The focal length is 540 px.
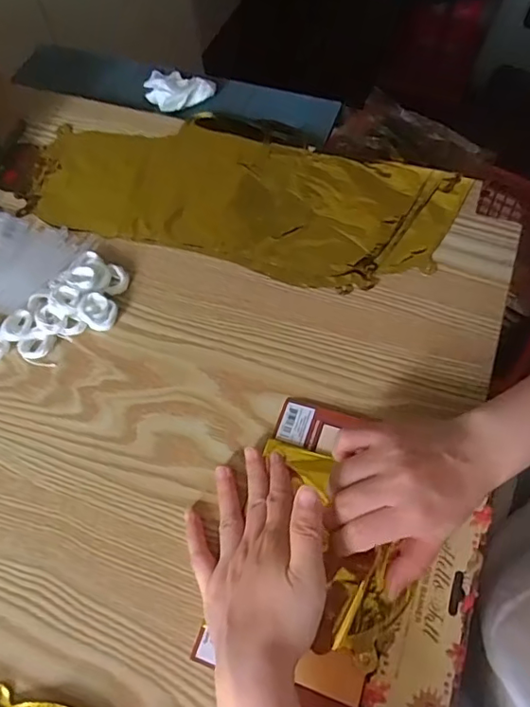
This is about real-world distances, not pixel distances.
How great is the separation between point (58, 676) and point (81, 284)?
0.300 metres

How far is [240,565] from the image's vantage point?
34.1cm

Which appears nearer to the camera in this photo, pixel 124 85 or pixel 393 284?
pixel 393 284

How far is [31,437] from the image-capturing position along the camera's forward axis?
0.431 m

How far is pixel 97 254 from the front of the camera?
0.497 metres

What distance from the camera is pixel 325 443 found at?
408 mm

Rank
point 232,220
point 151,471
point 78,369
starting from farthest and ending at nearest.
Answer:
point 232,220, point 78,369, point 151,471

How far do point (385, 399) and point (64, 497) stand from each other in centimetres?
25.9

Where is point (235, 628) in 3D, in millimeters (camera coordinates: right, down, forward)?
(-17, 156, 306)

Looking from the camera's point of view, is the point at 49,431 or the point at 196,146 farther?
the point at 196,146

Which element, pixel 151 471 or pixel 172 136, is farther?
pixel 172 136

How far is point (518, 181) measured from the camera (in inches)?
34.91

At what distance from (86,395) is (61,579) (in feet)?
0.462

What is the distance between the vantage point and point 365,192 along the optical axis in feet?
1.715

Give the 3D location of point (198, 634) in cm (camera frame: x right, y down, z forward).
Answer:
(-4.4, 18.7, 35.8)

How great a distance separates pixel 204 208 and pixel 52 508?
0.304 metres

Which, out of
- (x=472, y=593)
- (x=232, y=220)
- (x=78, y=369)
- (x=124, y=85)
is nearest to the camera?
(x=472, y=593)

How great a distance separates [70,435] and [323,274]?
0.833 feet

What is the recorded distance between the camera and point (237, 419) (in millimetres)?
427

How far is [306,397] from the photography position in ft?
1.412

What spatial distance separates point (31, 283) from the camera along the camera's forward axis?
50.0cm

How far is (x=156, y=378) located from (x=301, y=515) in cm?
18.5

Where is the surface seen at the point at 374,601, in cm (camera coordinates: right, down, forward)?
(7.2, 16.4, 35.5)
